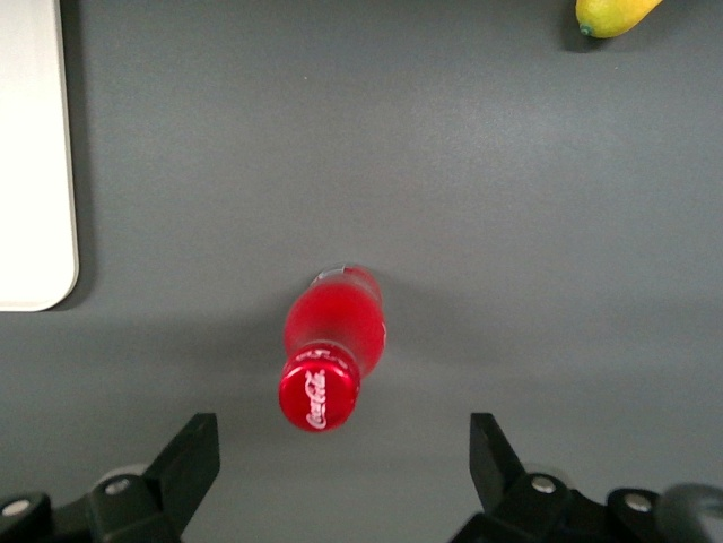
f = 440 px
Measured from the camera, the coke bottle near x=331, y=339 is 16.5 cm away.
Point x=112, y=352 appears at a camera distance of 32.8 cm.
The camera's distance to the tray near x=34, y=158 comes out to 30.9 cm.
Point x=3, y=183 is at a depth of 31.0 cm.
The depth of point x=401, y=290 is 32.9 cm.
